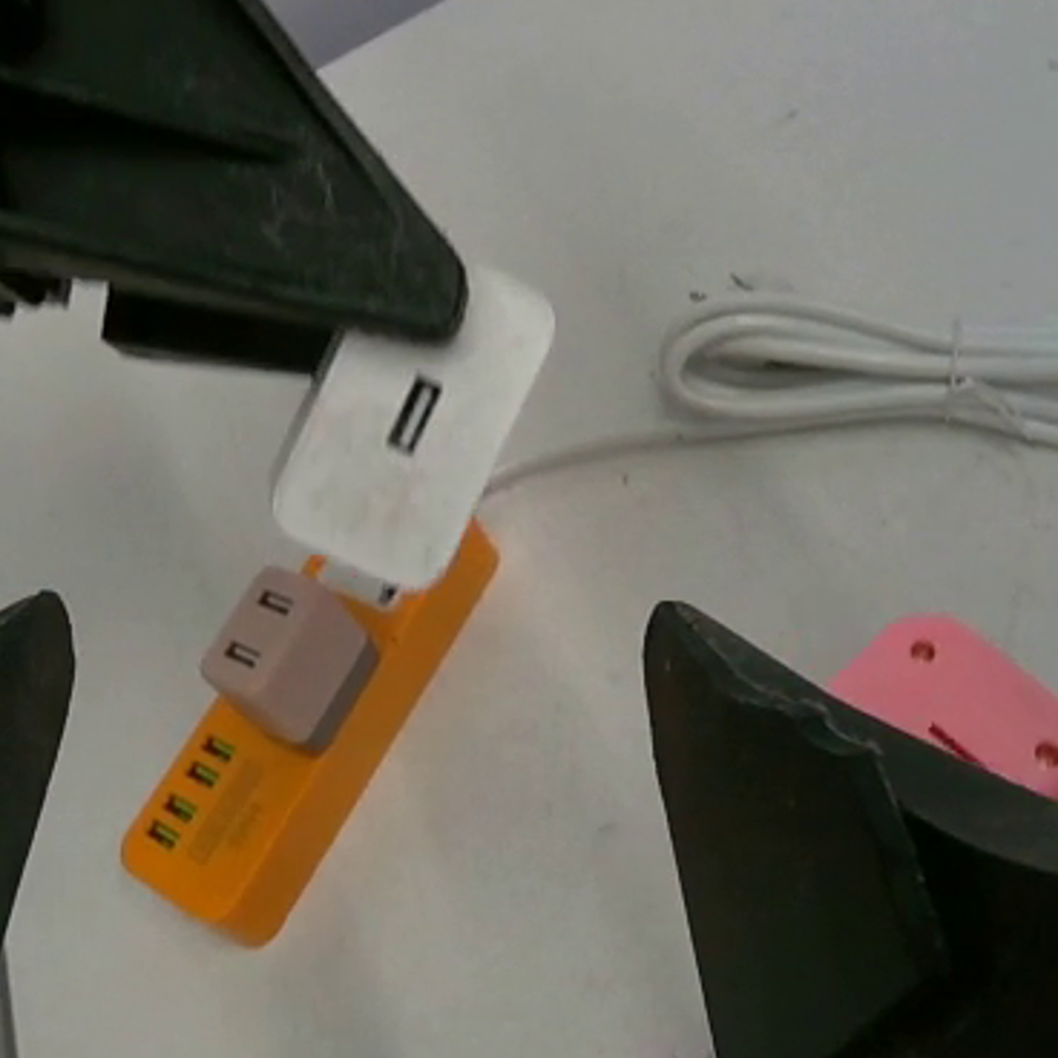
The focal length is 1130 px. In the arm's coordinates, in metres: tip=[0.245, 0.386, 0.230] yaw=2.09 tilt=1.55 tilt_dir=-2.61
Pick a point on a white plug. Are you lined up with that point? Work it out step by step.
White plug: pixel (398, 435)
Going straight down, the gripper lands at: (635, 1015)
Gap right in the picture ≈ 0.001 m
Gap up in the picture ≈ 0.043 m
Picture right, in the arm's axes = (cos(yaw), sin(yaw)) = (cos(2.09), sin(2.09)) = (-0.496, 0.868)
Picture up, in the arm's axes = (-sin(yaw), cos(yaw)) = (-0.868, -0.496)
Move = gap right × picture right + gap up × picture up = 0.001 × (-0.496, 0.868) + 0.043 × (-0.868, -0.496) = (-0.038, -0.020) m
Target = tip + move = (0.245, 0.386) + (-0.038, -0.020) = (0.207, 0.366) m
Distance to move = √((-0.038)² + (-0.020)²) = 0.043 m
Lined up (within 0.02 m)? 0.043 ≥ 0.02, so no
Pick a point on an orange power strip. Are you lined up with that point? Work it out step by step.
Orange power strip: pixel (234, 832)
Going straight down, the gripper lands at: (635, 1015)
Gap right in the picture ≈ -0.112 m
Gap up in the picture ≈ 0.054 m
Picture right, in the arm's axes = (cos(yaw), sin(yaw)) = (cos(2.09), sin(2.09)) = (-0.496, 0.868)
Picture up, in the arm's axes = (-sin(yaw), cos(yaw)) = (-0.868, -0.496)
Move = gap right × picture right + gap up × picture up = -0.112 × (-0.496, 0.868) + 0.054 × (-0.868, -0.496) = (0.009, -0.124) m
Target = tip + move = (0.245, 0.386) + (0.009, -0.124) = (0.254, 0.262) m
Distance to move = √(0.009² + (-0.124)²) = 0.124 m
Lined up (within 0.02 m)? 0.124 ≥ 0.02, so no
